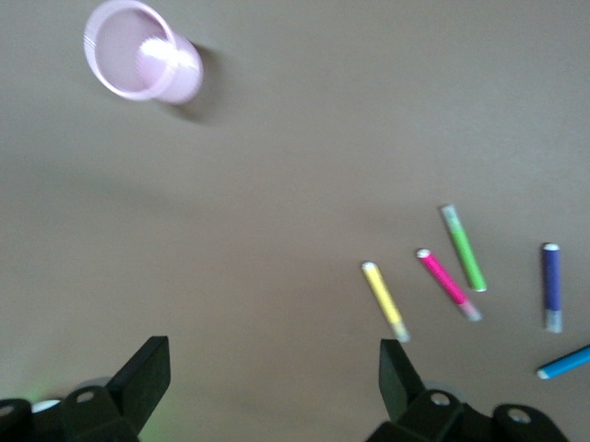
> Would a robot that believes the green marker at (459, 238) is further right than the yellow marker at (370, 267) in this view be mistaken?
no
> Which horizontal direction in the camera image points from the green marker at (459, 238) toward the yellow marker at (370, 267): left or right?
left
> If the pink marker at (425, 255) slid straight toward the gripper, which way would it move across this image, left or right?
left
> To lose sight of the pink marker at (425, 255) as quickly as possible by panning, which way should the camera go, right or left?
left
